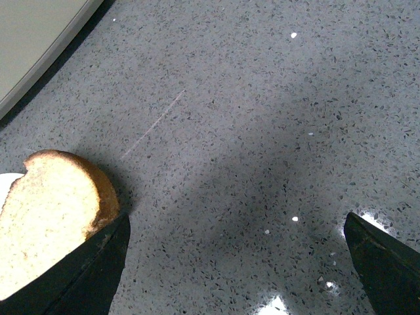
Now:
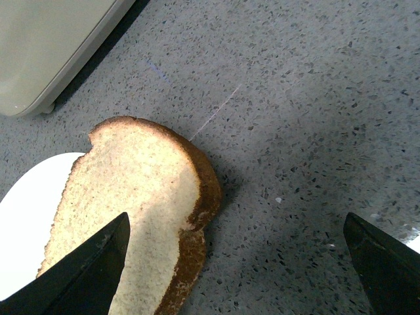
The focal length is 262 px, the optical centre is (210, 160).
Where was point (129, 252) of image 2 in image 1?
[55, 249]
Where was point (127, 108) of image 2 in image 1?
[60, 135]
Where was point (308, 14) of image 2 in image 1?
[190, 76]
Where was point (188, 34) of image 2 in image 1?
[108, 79]
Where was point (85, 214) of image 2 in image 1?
[22, 223]
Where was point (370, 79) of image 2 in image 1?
[222, 127]
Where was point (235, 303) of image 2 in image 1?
[134, 280]
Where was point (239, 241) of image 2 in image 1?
[138, 237]
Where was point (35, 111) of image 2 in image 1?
out of view
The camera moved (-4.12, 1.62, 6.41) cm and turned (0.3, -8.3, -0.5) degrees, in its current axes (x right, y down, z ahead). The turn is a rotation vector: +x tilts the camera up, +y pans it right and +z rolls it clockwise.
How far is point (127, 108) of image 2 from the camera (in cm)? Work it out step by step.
Match in image 1: (60, 135)
Lens distortion: small
Corrected for the turn = (60, 135) rotated by (-0.3, 8.3, 0.5) degrees = (107, 137)
Parallax in y = 137 − 108 = 29 px
Pixels from centre = 137 − 160 = -23 px
Depth = (focal length × move down − pixels from centre × move ahead) / parallax = (262 × 1.62 − (-23) × 6.41) / 29 = (424.44 − (-147.43)) / 29 = 571.87 / 29 = 19.7 cm
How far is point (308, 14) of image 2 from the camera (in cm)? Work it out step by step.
Match in image 1: (190, 76)
Lens distortion: small
Corrected for the turn = (190, 76) rotated by (-0.3, 8.3, 0.5) degrees = (229, 78)
Parallax in x = 229 − 308 = -79 px
Pixels from centre = 229 − 210 = 19 px
Depth = (focal length × move right − pixels from centre × move ahead) / parallax = (262 × (-4.12) − 19 × 6.41) / (-79) = (-1079.44 − 121.79) / (-79) = -1201.23 / (-79) = 15.2 cm
